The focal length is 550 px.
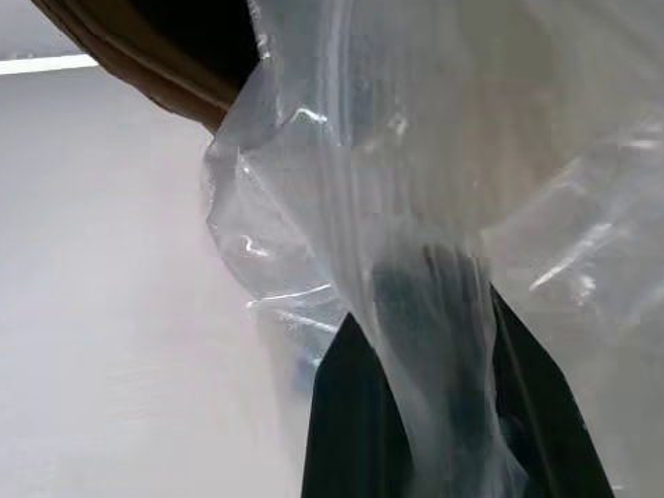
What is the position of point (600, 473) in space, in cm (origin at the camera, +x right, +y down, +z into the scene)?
(3.1, 2.6, 6.1)

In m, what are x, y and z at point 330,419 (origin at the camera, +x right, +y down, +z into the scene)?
(0.000, 0.020, 0.066)

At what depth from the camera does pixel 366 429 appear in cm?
6.4

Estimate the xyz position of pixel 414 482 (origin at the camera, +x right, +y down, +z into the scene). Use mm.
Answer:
(10, 30, 69)

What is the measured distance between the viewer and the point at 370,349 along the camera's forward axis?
7.4 centimetres

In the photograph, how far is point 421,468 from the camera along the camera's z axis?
69 millimetres

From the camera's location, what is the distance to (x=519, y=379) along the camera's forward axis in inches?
2.78

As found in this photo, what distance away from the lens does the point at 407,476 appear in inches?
2.59

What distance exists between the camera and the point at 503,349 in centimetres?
7.5

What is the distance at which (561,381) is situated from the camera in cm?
7.0

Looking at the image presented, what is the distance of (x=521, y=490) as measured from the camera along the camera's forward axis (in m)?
0.066

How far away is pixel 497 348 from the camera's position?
0.075m
